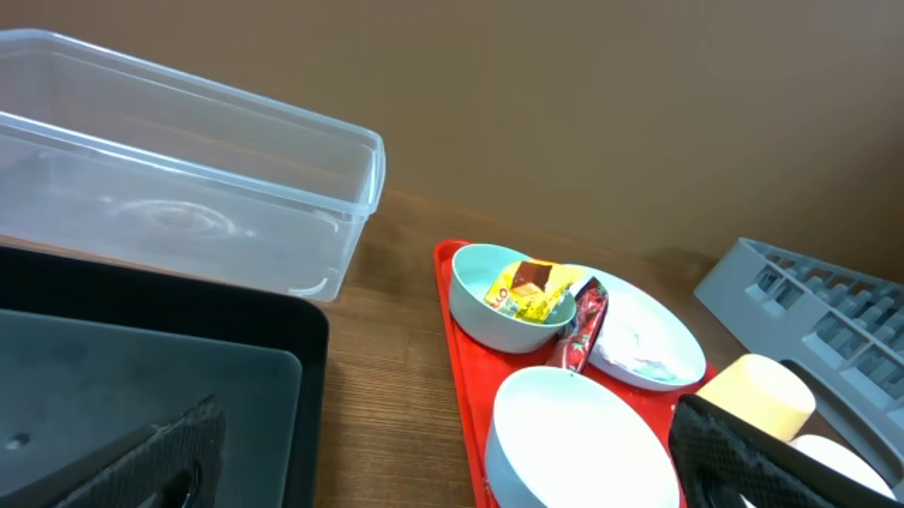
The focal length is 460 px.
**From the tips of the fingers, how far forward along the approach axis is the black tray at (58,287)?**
Around 16.5 cm to go.

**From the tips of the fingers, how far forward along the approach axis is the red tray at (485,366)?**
Around 22.9 cm to go.

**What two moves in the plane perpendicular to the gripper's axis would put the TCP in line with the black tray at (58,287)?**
To center the black tray at (58,287) on the tool axis, the gripper moves 23.7 cm left and 6.5 cm down.

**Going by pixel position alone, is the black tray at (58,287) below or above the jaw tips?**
In the picture, the black tray at (58,287) is above the jaw tips.

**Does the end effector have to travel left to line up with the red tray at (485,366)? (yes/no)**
no

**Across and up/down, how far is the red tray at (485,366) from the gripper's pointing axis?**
To line the gripper up with the red tray at (485,366) in its own frame, it should move 2.7 cm right and 17.6 cm down.

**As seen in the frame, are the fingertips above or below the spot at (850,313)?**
The fingertips appear below the spot at (850,313) in the frame.

